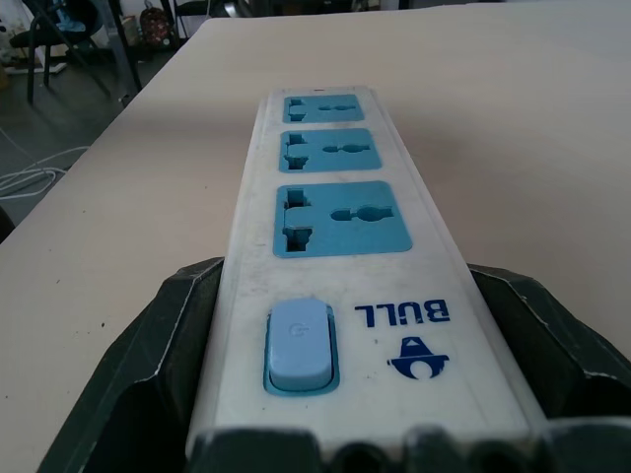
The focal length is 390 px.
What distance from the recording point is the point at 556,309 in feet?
0.23

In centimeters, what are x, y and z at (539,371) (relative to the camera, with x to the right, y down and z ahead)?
(3.9, 2.3, 6.5)

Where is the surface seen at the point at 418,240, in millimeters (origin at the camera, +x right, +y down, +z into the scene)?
(26, 1, 92)

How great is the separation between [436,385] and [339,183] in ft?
0.21

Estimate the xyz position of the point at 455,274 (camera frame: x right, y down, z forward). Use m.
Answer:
(0.031, 0.008, 0.083)

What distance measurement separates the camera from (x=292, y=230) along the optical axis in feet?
0.32

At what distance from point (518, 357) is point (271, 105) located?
135 millimetres

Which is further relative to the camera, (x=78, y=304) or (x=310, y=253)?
(x=78, y=304)

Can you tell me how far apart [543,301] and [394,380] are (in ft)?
0.10

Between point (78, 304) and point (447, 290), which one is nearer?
point (447, 290)

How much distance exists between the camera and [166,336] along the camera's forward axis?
6.4 cm

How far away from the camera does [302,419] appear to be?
62 mm

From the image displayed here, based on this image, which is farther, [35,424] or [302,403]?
[35,424]

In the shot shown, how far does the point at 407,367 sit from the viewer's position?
6.7 centimetres

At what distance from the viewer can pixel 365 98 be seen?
0.17 m

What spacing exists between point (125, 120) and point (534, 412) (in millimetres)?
300

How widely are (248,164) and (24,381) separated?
96mm

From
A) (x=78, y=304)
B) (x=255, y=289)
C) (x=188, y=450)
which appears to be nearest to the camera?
(x=188, y=450)

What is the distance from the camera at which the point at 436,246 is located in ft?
0.30

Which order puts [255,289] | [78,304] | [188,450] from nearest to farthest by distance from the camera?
[188,450] → [255,289] → [78,304]

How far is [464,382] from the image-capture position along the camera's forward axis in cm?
6.4

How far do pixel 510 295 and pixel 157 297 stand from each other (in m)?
0.07

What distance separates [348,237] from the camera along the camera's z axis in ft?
0.31
